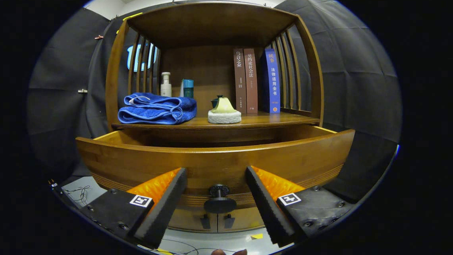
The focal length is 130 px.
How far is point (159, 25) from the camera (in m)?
0.30
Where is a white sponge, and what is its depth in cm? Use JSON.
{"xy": [224, 116], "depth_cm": 27.0}
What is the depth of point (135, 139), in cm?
31.6
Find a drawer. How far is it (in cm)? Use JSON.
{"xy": [216, 160], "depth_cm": 13.6}
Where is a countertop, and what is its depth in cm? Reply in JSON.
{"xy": [268, 120], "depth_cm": 27.4}
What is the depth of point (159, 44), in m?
0.47
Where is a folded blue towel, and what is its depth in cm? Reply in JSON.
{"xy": [157, 109], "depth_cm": 26.7}
